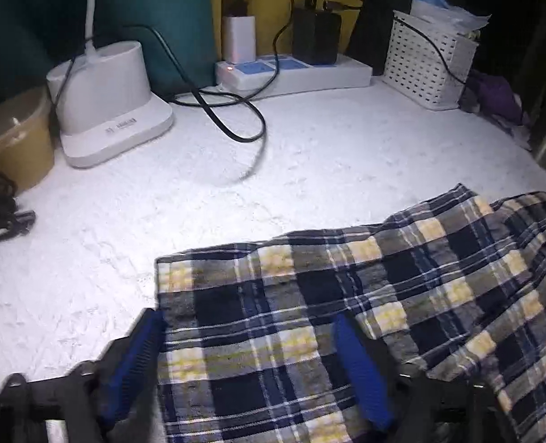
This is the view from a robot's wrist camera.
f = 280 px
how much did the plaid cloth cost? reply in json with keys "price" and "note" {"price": null, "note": "can't tell what the cloth cost from a photo"}
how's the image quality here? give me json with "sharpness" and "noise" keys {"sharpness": "a bit soft, with the gripper fingers in the foreground blurry", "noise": "somewhat grainy, especially in the darker areas"}
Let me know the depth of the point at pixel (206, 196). The camera sees the point at pixel (206, 196) at a depth of 0.165 meters.
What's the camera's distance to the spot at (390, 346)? The depth at the spot at (390, 346) is 0.104 meters.
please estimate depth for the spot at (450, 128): Along the camera's viewing axis, the spot at (450, 128) is 0.269 meters out.
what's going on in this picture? a gripper with two blue fingers is over a dark blue, grey and yellow plaid cloth on a white surface, with a power strip, black cables, a white lamp-like base and a white basket toward the back.
